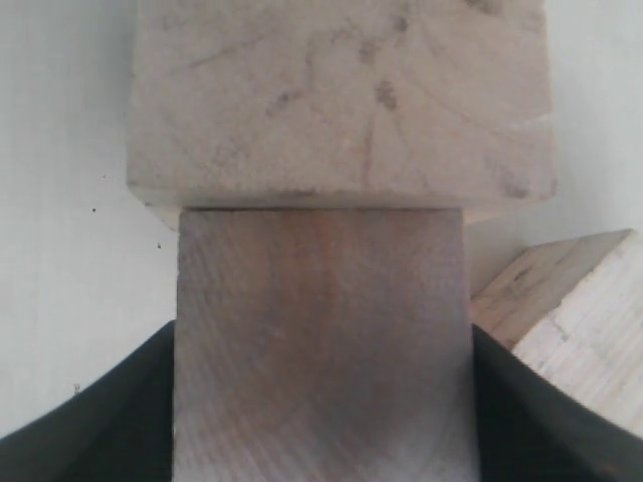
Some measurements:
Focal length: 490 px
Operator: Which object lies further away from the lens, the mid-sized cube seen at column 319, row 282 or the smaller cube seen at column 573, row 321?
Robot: The smaller cube, I'd say.
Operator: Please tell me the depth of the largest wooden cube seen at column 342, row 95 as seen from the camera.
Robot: Somewhere near 9.0 cm.
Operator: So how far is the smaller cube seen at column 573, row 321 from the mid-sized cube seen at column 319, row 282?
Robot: I get 7.3 cm.
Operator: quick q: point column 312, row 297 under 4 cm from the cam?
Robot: No.
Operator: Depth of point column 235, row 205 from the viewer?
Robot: It's 9.5 cm away.
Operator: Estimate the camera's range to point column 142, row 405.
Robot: It's about 8.4 cm away.
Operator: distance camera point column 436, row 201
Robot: Estimated at 9.3 cm.
